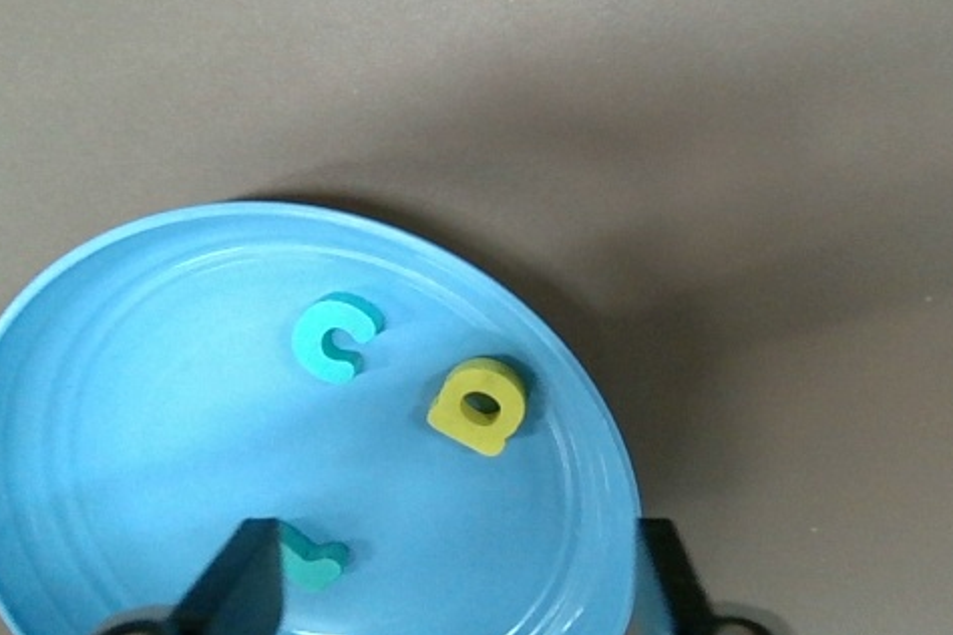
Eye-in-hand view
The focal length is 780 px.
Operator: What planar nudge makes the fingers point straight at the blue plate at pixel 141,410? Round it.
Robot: left 10 centimeters; up 1 centimeter
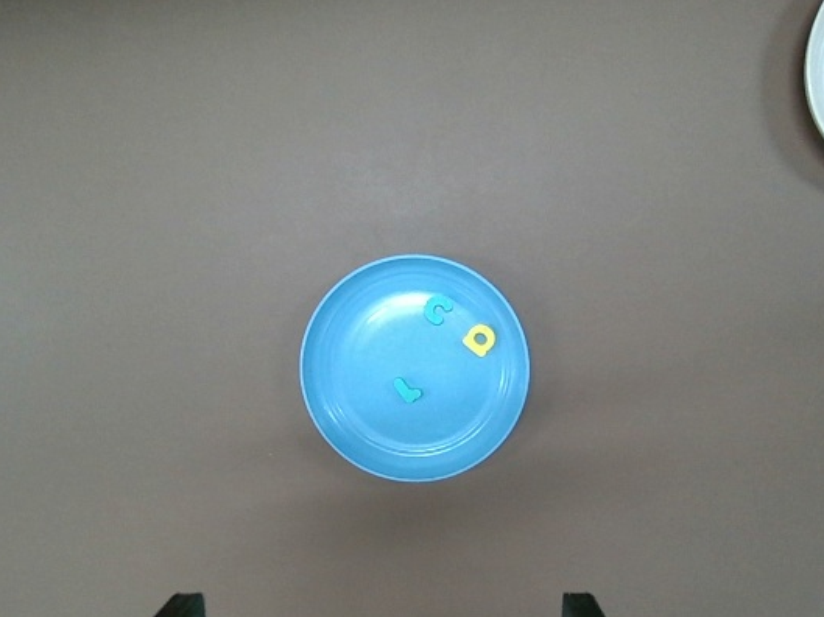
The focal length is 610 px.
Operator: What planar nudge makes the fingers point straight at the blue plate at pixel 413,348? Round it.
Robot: right 0 centimeters; up 6 centimeters
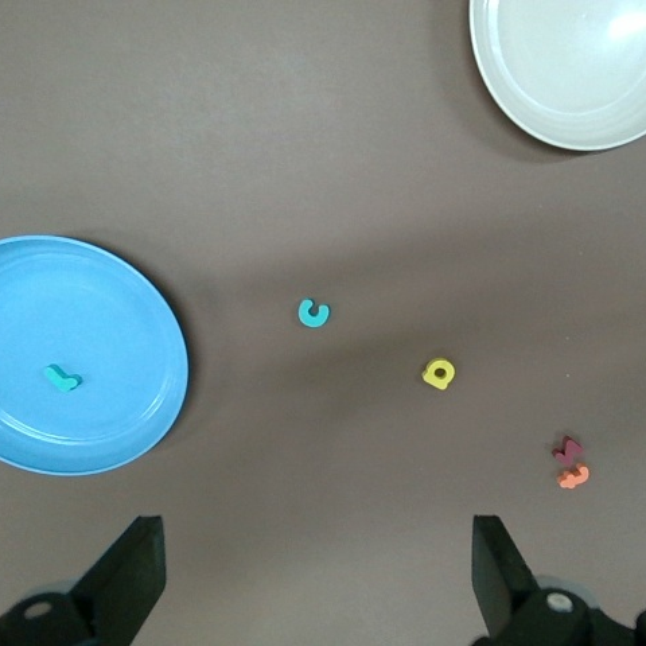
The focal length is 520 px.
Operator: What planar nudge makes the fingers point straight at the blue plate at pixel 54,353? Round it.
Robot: left 23 centimeters; up 2 centimeters
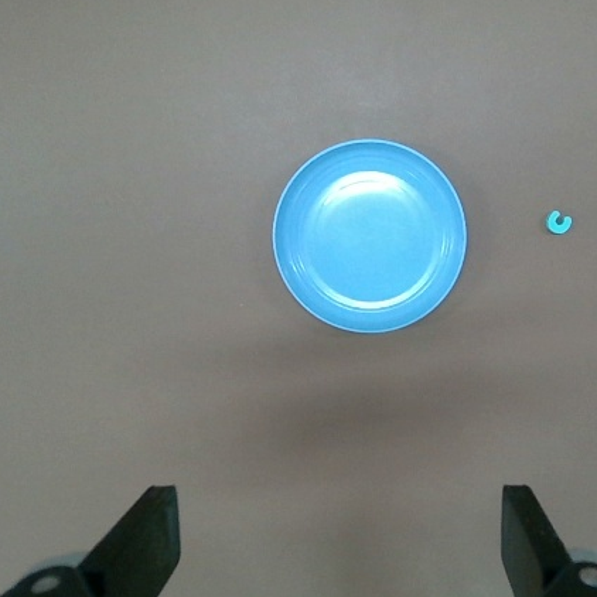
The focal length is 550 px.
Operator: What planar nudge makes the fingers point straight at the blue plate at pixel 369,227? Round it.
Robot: right 0 centimeters; up 9 centimeters
